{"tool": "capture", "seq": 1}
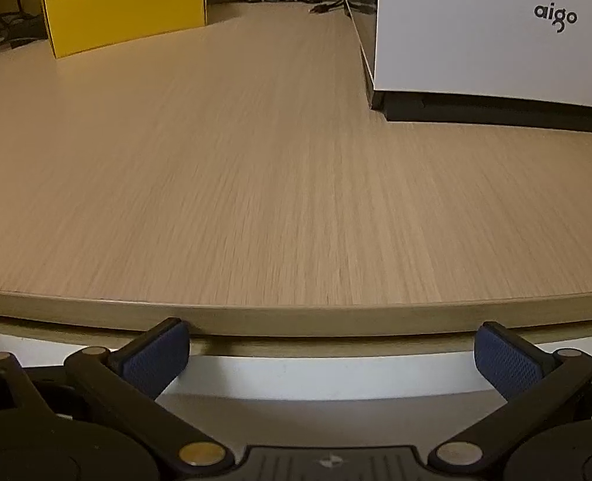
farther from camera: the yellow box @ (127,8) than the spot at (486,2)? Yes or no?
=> yes
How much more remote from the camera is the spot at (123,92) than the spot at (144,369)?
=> The gap is 21.4 centimeters.
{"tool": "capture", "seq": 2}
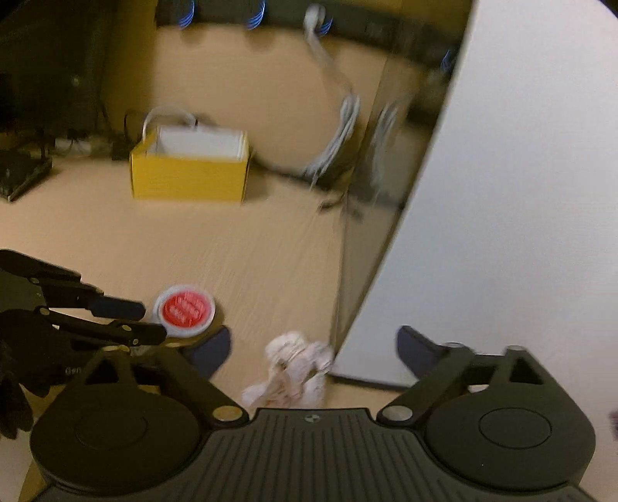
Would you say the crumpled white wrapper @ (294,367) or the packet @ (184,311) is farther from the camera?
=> The packet, by depth.
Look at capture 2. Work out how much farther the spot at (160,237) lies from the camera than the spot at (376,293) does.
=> I'd say 17.5 centimeters.
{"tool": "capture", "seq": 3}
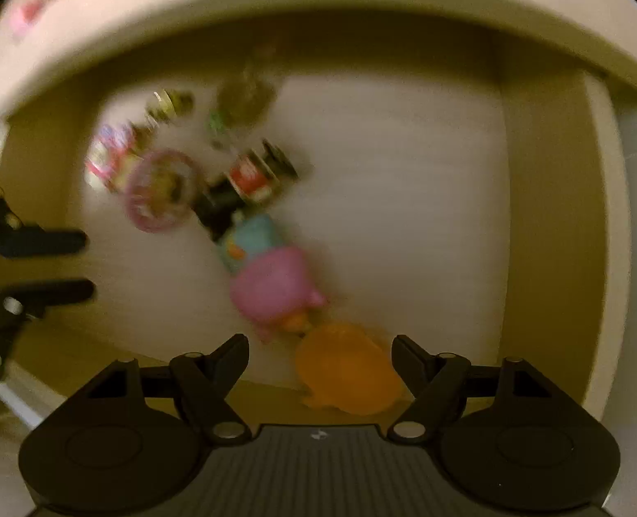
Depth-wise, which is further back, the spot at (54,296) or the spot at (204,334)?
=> The spot at (204,334) is farther.
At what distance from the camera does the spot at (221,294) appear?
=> Its depth is about 21.0 centimeters.
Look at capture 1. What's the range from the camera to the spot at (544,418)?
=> 6.3 centimeters.
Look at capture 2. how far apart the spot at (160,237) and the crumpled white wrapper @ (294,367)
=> approx 27.5 centimeters
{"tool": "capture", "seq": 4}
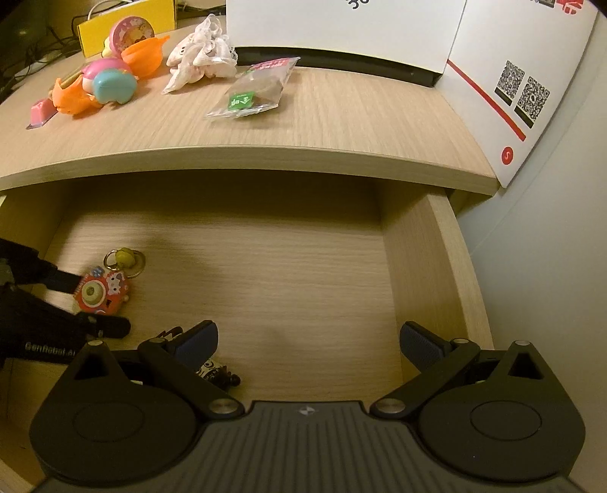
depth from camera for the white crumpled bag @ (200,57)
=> Its depth is about 15.9 centimeters.
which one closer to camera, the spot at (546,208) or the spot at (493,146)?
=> It's the spot at (546,208).
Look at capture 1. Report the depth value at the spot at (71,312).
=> It's roughly 16.6 centimeters from the lens.
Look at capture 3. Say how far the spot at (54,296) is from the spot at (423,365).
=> Best guess: 19.5 centimeters.
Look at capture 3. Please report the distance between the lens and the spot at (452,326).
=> Close to 18.8 centimeters.
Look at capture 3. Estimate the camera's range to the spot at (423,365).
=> I'd say 9.6 centimeters.
